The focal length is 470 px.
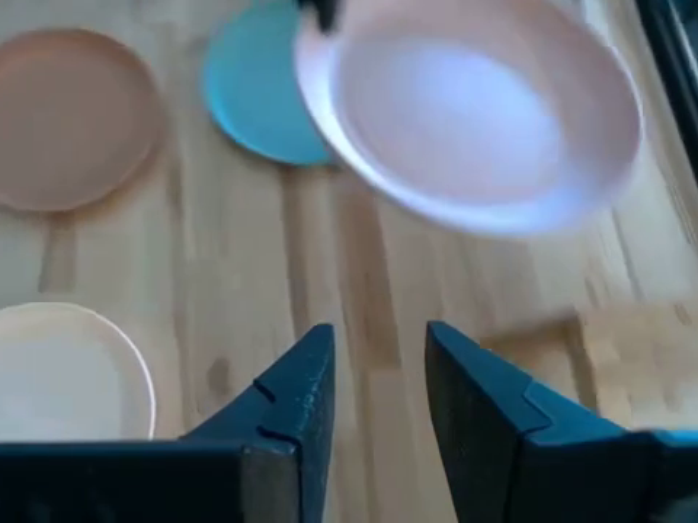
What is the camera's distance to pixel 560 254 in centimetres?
44.1

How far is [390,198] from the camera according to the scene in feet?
0.797

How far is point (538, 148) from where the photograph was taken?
0.886 feet

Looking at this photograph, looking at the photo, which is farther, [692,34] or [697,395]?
[692,34]

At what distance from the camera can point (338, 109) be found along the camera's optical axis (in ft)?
0.864

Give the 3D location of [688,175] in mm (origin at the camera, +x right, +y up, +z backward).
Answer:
(337, 86, -473)

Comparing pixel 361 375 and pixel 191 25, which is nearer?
pixel 361 375

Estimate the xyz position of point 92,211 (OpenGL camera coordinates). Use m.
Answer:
(-0.232, 0.045, -0.419)

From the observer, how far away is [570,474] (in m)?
0.051

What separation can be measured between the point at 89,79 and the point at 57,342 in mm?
255

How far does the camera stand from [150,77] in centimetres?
44.4

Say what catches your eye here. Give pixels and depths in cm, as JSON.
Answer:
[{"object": "pink plate", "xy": [473, 108], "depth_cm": 27.8}]

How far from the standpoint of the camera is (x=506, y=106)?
281 millimetres

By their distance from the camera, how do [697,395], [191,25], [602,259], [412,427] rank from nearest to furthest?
[697,395] < [412,427] < [602,259] < [191,25]

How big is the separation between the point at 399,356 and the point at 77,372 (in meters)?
0.267

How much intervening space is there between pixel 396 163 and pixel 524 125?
8.3 centimetres

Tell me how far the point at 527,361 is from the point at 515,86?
7.16 inches

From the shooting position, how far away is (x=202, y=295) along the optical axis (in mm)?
406
